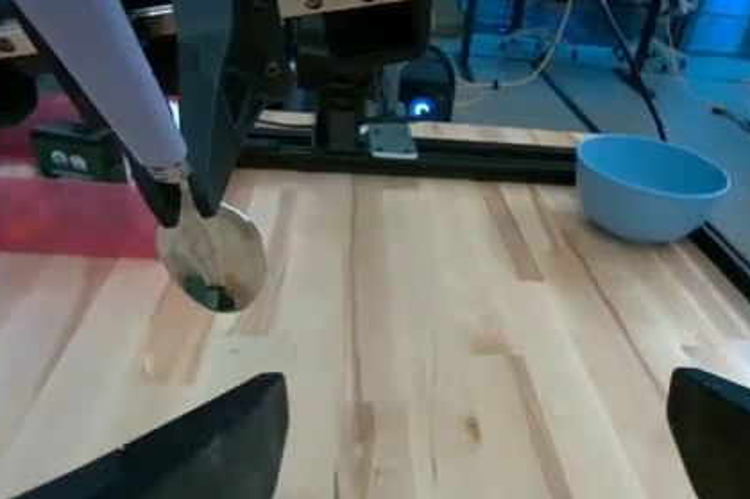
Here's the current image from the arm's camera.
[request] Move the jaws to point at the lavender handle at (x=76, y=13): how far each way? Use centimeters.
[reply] 7.8 cm to the left, 6.9 cm up.
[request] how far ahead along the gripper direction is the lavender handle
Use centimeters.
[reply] 2.5 cm.
